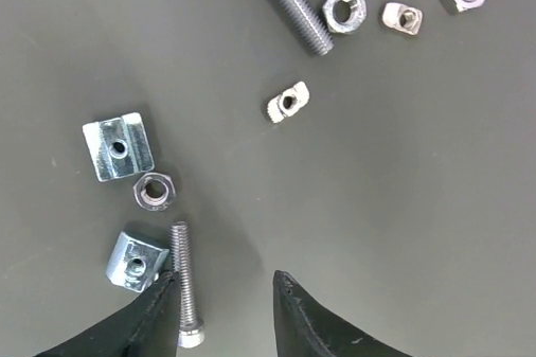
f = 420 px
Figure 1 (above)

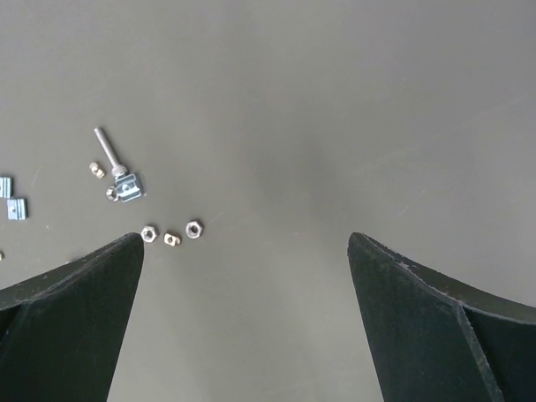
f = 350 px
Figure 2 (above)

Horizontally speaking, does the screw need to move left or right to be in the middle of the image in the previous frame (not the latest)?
Right
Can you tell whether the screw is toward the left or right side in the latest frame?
Left
